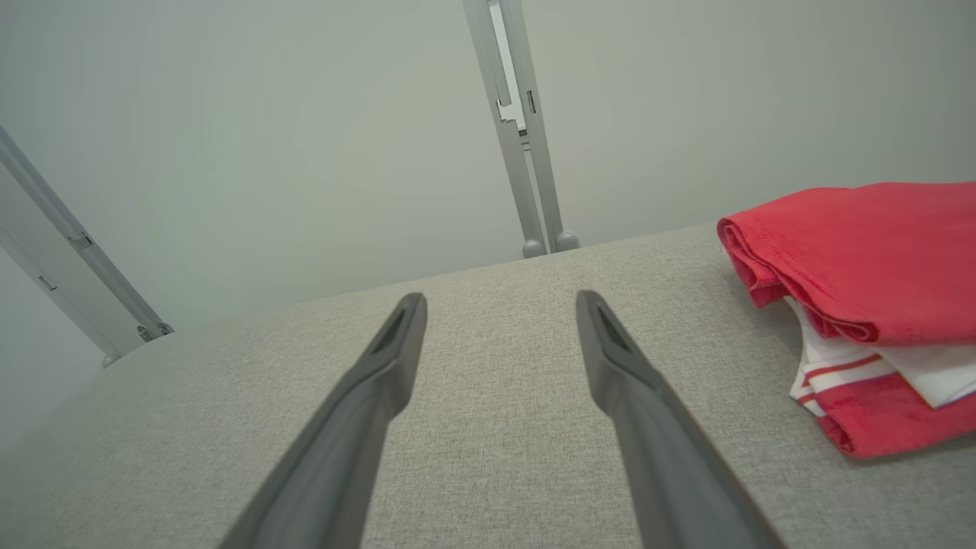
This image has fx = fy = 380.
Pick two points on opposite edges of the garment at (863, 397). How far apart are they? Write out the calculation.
Actual size ≈ 4.9 cm
Edges: (838, 447), (884, 358)
Size in the image = sqrt((884 - 838)^2 + (447 - 358)^2) = 100 px
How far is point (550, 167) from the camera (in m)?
0.67
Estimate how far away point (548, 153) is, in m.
0.66
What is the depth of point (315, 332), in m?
0.41
